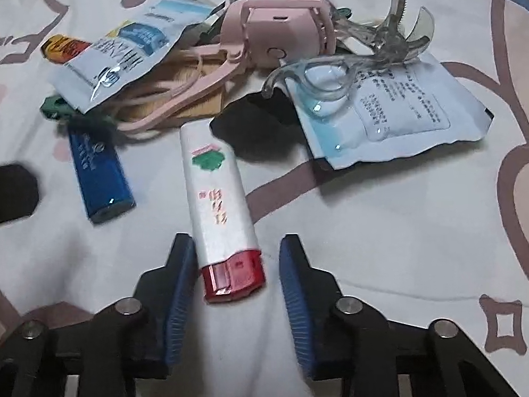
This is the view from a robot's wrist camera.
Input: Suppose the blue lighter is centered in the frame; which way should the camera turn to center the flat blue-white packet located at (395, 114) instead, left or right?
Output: Right
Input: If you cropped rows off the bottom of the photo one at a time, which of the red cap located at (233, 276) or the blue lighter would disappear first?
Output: The red cap
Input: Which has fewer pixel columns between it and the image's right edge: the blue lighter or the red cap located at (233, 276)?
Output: The red cap
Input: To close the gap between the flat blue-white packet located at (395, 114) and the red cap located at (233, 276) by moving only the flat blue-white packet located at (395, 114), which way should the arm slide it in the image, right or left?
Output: Left
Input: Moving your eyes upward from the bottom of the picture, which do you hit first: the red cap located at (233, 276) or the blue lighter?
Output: The red cap
